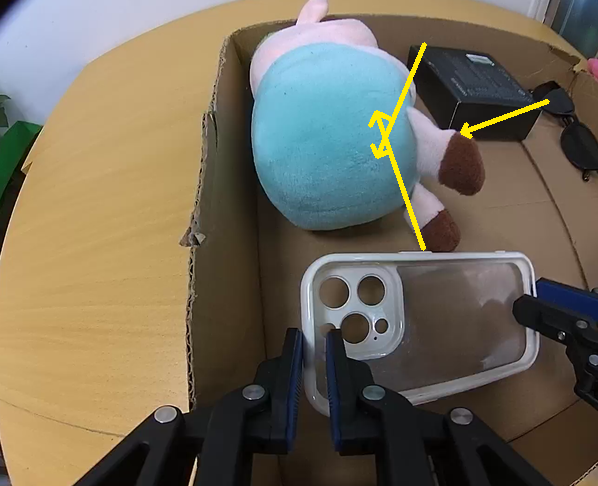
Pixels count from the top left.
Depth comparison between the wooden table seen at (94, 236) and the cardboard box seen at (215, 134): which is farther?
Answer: wooden table
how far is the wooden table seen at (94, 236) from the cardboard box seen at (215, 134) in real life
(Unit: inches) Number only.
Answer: 7.1
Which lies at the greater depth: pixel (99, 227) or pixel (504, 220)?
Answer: pixel (99, 227)
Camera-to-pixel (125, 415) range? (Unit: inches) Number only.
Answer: 6.1
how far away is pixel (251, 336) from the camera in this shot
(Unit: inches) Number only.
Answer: 5.7
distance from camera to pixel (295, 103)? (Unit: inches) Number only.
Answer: 4.7
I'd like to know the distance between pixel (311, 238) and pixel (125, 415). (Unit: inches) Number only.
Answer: 7.6
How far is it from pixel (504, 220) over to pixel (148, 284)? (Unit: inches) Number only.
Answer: 10.8
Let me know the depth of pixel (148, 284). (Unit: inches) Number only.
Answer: 7.7
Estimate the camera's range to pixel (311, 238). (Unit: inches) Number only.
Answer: 7.4
